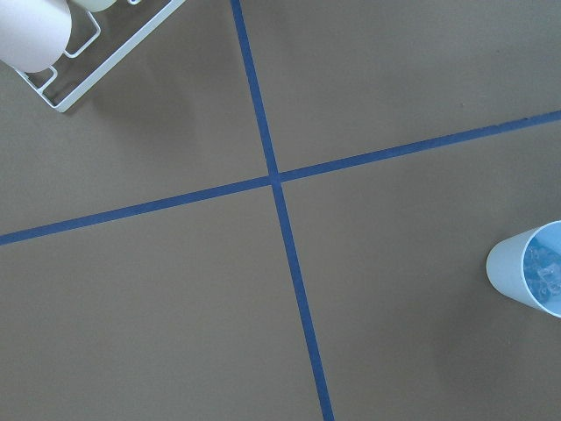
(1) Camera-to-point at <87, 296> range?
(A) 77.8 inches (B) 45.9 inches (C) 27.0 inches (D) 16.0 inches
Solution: (D) 16.0 inches
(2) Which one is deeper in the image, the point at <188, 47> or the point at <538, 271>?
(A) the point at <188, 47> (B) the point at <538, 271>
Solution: (A) the point at <188, 47>
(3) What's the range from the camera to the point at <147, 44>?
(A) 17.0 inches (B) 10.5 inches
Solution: (A) 17.0 inches
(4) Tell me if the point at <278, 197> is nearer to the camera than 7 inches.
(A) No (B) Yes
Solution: (A) No
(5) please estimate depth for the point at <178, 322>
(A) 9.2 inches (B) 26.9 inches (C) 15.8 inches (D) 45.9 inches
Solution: (C) 15.8 inches
